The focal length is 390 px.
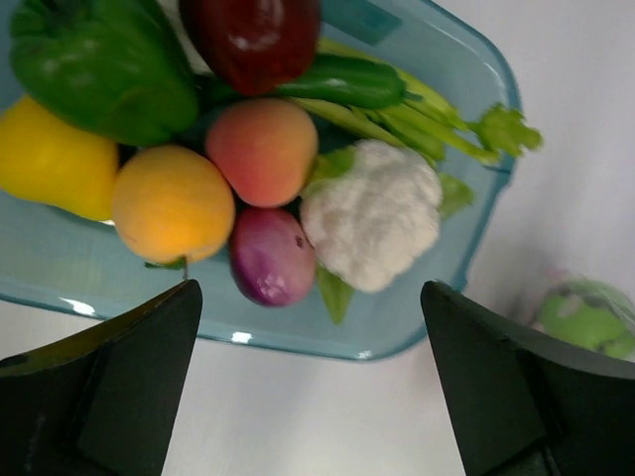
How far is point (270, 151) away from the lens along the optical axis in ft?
0.808

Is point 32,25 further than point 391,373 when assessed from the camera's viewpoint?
No

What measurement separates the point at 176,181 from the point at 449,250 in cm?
21.4

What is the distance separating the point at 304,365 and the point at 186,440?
13.2 cm

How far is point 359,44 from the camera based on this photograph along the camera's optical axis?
0.934 ft

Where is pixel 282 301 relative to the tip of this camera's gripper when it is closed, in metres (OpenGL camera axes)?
(-0.025, -0.025, -0.133)

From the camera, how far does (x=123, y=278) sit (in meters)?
0.310

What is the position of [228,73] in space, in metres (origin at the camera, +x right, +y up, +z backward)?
(-0.050, 0.093, -0.214)

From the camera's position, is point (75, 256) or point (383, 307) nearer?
point (75, 256)

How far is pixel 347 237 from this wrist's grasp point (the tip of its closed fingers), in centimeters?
13.1

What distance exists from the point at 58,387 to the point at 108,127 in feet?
0.594

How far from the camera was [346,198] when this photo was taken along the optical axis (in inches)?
10.71

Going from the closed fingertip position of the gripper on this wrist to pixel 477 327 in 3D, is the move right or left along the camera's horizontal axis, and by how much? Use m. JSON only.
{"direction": "right", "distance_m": 0.043}

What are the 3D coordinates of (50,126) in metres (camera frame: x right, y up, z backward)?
(-0.151, 0.065, -0.215)

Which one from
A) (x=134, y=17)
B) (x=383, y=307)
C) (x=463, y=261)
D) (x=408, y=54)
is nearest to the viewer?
(x=134, y=17)

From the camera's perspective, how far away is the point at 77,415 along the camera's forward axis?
0.236ft

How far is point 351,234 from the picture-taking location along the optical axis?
274mm

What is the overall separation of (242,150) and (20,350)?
0.801ft

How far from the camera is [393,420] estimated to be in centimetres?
43.5

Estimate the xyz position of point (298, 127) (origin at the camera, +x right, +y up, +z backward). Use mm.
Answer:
(-14, 76, -256)

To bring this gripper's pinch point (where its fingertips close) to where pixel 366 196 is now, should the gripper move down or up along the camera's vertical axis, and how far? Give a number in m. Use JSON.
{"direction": "up", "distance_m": 0.051}

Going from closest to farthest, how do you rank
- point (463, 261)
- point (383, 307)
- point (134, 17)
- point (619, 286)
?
point (134, 17), point (463, 261), point (383, 307), point (619, 286)

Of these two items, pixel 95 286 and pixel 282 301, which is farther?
pixel 95 286

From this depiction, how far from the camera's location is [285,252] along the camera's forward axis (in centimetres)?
27.3

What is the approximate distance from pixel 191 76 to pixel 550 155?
0.360m

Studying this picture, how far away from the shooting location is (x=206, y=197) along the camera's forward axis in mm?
247

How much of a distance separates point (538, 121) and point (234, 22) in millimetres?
327
